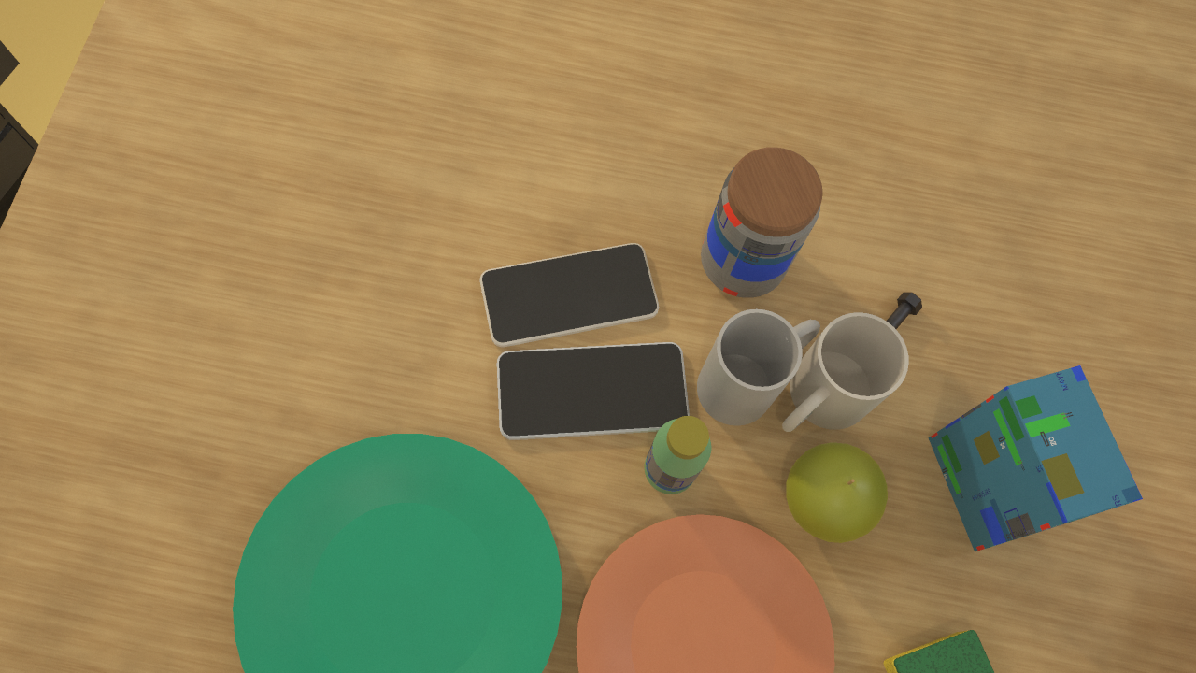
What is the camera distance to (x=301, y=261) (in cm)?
88.5

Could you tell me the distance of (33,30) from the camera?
204.4 centimetres

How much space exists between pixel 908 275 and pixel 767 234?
206 mm

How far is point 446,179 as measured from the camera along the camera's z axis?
0.919 meters

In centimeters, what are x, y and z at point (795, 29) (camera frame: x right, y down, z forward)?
(19.7, -30.6, 99.4)

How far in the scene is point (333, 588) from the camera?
2.588 feet

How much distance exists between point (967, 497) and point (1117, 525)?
14.2 centimetres

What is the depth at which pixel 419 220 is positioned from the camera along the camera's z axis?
35.58 inches

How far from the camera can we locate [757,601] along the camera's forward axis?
2.631ft

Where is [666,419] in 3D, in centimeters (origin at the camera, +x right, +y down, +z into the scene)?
(5.8, 7.0, 84.4)

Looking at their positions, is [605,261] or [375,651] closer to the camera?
[375,651]

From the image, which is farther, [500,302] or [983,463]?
[500,302]

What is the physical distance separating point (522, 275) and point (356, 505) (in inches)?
9.53

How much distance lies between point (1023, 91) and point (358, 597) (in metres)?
0.781

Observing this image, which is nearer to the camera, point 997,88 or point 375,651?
point 375,651

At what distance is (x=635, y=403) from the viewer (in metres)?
0.848

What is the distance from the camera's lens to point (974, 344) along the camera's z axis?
89.0 centimetres

